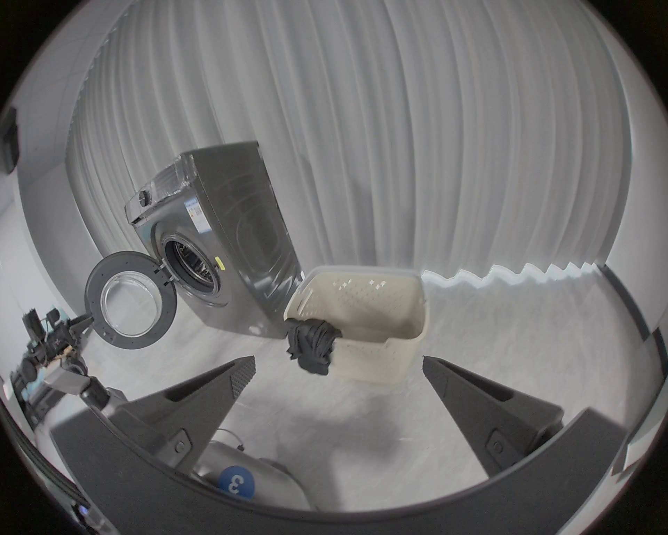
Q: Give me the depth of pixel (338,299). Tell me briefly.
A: The camera is separated from pixel (338,299) by 72.9 cm.
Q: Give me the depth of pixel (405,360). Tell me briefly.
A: The camera is separated from pixel (405,360) by 42.3 cm.
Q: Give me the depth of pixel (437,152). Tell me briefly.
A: The camera is separated from pixel (437,152) by 56.0 cm.
